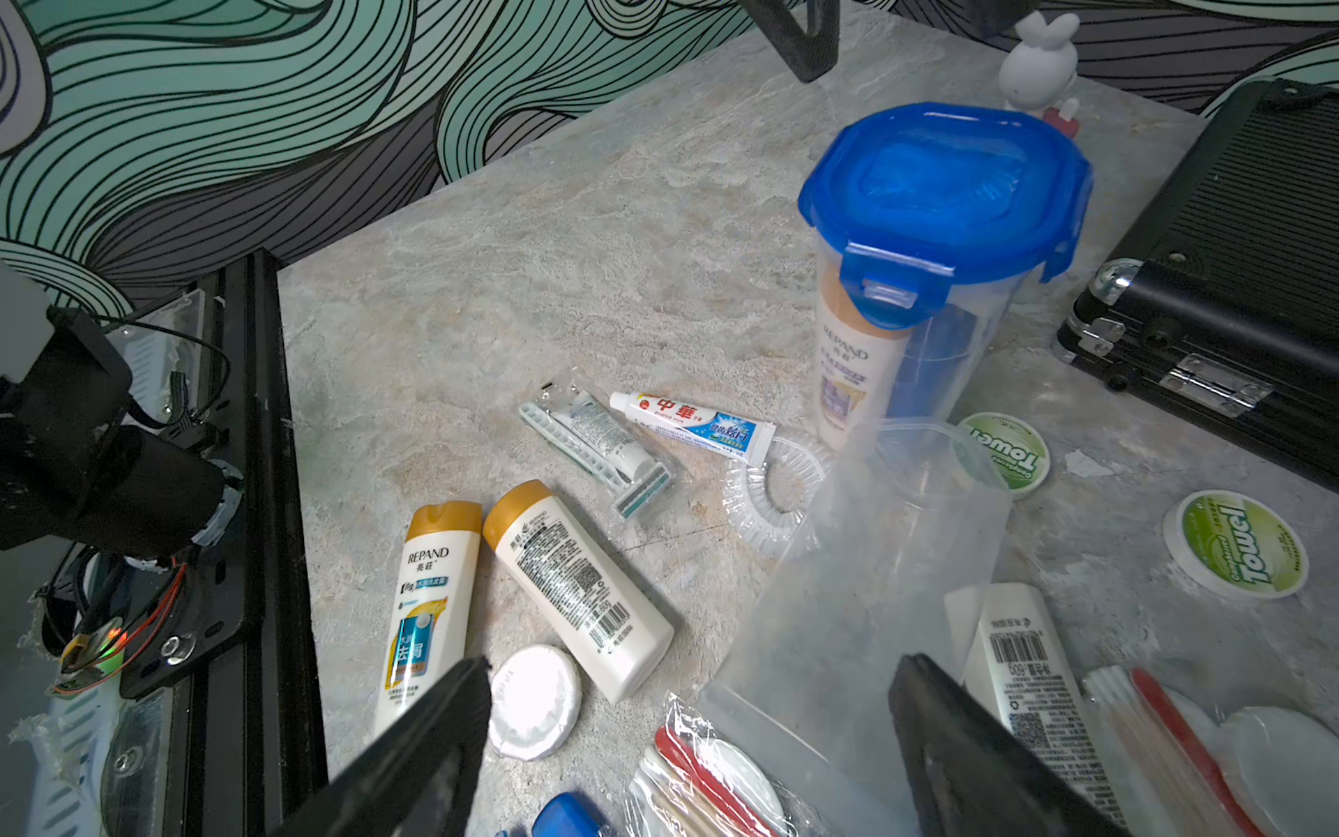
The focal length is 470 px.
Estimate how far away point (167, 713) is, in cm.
25.7
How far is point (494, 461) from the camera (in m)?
0.31
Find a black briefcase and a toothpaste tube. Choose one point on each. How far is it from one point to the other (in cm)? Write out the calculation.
Black briefcase: at (1201, 323), depth ≈ 21.7 cm
Toothpaste tube: at (736, 437), depth ≈ 27.8 cm
Gap across the image ≈ 21.4 cm
Depth gap = 27.8 - 21.7 = 6.1 cm
Total distance = √(gap across the image² + depth gap²) = √(21.4² + 6.1²) = 22.3 cm
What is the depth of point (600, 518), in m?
0.28
